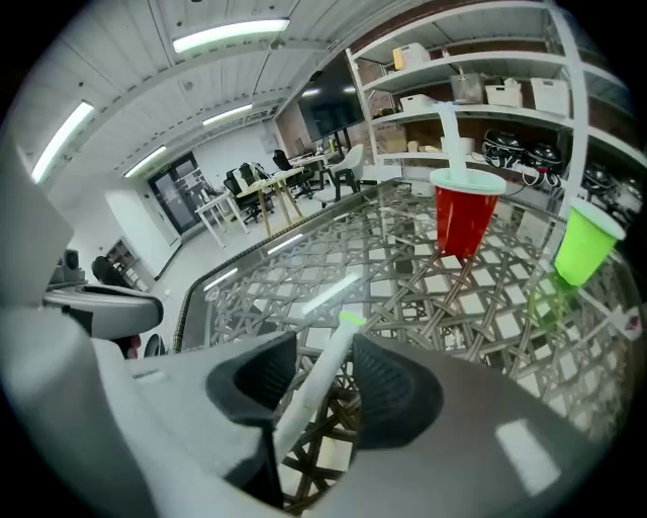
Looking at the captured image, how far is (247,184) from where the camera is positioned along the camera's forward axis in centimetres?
103.8

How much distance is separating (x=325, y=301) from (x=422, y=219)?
0.711 ft

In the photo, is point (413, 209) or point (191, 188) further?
point (191, 188)

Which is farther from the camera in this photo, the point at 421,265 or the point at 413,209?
the point at 413,209

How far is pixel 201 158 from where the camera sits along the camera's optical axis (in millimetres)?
3585

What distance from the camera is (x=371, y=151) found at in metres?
2.312

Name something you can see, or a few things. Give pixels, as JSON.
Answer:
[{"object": "green cup", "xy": [584, 247]}, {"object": "red cup", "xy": [464, 223]}, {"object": "white straw", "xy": [451, 141]}]

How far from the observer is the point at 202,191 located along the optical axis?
102.92 inches

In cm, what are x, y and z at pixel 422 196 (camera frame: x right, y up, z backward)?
(22.7, 14.3, -29.9)

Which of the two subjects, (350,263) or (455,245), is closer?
(455,245)

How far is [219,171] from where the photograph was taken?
159.78 inches

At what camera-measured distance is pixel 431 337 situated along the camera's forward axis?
10.2cm

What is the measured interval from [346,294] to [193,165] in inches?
251.91

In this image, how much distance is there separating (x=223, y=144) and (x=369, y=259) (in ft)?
19.811

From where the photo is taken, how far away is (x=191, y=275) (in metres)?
2.070

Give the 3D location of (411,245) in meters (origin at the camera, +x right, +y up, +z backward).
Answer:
(0.122, 0.019, -0.192)

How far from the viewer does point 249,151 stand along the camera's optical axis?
4174 mm

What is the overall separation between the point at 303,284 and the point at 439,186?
0.187 m
